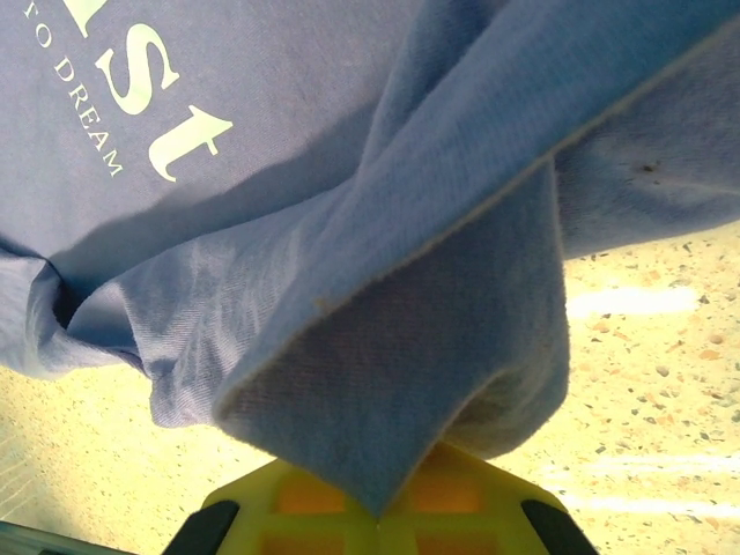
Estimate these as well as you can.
Tell me how far into the scene point (194, 116) sits, measured from the camera. Measure in meters. No need to be exact. Number only. Answer: 0.15
Give the 3D distance separating point (569, 436) and point (246, 494). Measure in meters. No need to be exact. Number only. Answer: 0.11
What distance is point (228, 468) from the camera at in meters? No need to be exact. Number only. Answer: 0.24
If I'm looking through this camera, how far away is point (569, 436) in meters? No need to be exact. Number only. Answer: 0.14
depth of point (89, 486)
Measure in meters. No need to be exact. Number only. Answer: 0.35
how far between point (502, 139) and point (279, 490)
Measure in meters. No need to be exact. Number only. Answer: 0.07
How far is point (502, 139) from me, looking through this camera in meters? No need to be exact. Number only. Answer: 0.08
